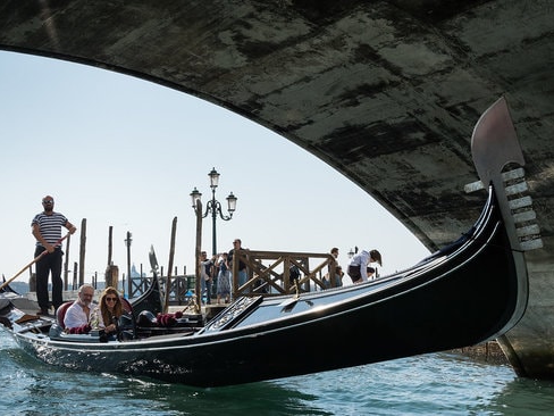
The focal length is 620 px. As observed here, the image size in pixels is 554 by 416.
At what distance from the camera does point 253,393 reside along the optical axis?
16.3 feet

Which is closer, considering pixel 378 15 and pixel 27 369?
pixel 378 15

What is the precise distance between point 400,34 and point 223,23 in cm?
101

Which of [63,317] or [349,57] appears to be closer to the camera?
[349,57]

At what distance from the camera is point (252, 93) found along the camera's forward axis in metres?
4.44

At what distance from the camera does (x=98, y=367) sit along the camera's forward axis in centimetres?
566

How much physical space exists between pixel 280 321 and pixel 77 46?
2.13 m

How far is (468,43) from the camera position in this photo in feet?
11.5

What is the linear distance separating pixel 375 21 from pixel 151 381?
343 centimetres

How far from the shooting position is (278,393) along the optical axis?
16.7 ft

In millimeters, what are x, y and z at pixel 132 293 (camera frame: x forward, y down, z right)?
(16475, 2293, -3874)

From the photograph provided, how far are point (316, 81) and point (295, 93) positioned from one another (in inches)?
9.4

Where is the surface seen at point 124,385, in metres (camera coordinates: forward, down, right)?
(5.14, 1.48, -1.28)

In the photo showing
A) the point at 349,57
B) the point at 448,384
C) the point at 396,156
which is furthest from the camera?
the point at 448,384

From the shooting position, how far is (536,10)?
311 centimetres

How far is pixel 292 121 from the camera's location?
15.7ft

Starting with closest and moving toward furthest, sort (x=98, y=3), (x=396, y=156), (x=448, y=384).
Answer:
(x=98, y=3)
(x=396, y=156)
(x=448, y=384)

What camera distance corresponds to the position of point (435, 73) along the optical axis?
12.6 feet

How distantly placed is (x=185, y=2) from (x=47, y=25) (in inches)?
30.2

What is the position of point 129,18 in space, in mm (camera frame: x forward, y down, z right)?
(3440, -1056, -822)

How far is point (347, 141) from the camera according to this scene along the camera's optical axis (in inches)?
194

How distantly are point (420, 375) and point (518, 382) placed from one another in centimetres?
93

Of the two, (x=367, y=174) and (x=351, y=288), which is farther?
(x=367, y=174)
